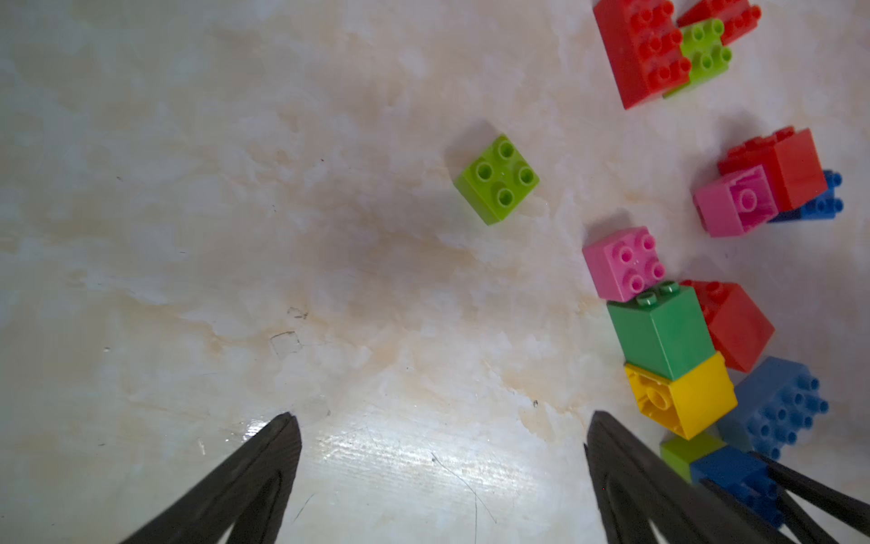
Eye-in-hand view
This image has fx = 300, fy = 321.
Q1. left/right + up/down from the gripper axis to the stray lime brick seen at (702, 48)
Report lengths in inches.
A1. right 6.4 in, up 4.4 in

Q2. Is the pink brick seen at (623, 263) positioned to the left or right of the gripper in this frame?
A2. right

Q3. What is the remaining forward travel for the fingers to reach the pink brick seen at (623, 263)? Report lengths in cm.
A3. about 8.6 cm

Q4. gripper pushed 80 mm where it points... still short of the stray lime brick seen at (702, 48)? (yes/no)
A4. yes

